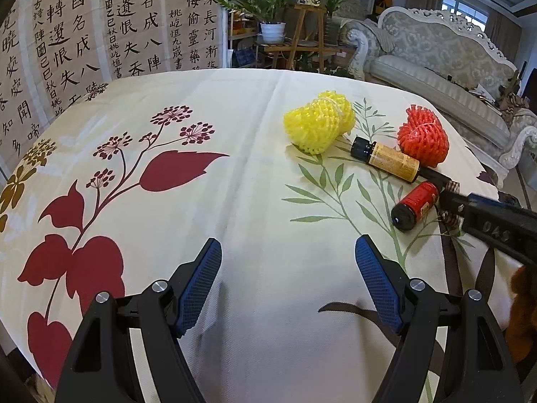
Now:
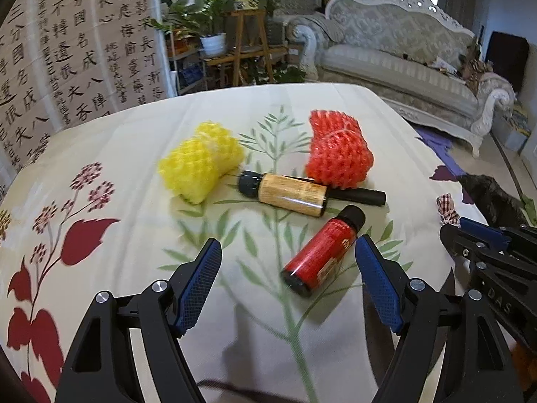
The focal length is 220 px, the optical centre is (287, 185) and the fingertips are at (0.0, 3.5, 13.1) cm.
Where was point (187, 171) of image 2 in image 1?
[324, 123]
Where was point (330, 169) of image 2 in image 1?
[424, 147]
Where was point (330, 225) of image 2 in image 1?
[424, 184]
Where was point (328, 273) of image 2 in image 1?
[424, 216]
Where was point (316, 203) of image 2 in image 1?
[413, 171]
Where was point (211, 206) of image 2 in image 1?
[326, 159]
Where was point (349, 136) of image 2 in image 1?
[437, 128]
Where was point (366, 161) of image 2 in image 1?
[446, 148]
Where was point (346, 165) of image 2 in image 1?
[435, 147]
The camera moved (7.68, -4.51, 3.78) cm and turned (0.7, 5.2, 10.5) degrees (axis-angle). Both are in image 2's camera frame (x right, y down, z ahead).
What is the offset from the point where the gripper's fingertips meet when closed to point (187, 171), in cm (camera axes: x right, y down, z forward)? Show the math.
In image 1: (324, 123)
Lens distortion: too large to triangulate
Depth by eye: about 14.7 cm
Right of the camera: about -7.3 cm
Down from the camera: about -1.0 cm
Offset = (right, down, depth) - fingertips = (-7.3, -1.0, 14.7) - (0.0, 3.5, 13.1) = (-7.3, -4.5, 1.6) cm
If I closed now, would that point be between the fingertips? no
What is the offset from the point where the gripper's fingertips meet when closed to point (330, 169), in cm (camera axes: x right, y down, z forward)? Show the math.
In image 1: (424, 147)
Lens distortion: too large to triangulate
Depth by eye: about 15.6 cm
Right of the camera = (x - centre x) * depth / focal length = (330 - 287) * 15.6 / 220 = 3.0 cm
Down from the camera = (y - centre y) * depth / focal length = (169 - 185) * 15.6 / 220 = -1.1 cm
Offset = (right, down, depth) - fingertips = (3.0, -1.1, 15.6) - (0.0, 3.5, 13.1) = (3.0, -4.6, 2.5) cm
If I closed now, would that point be between the fingertips? no
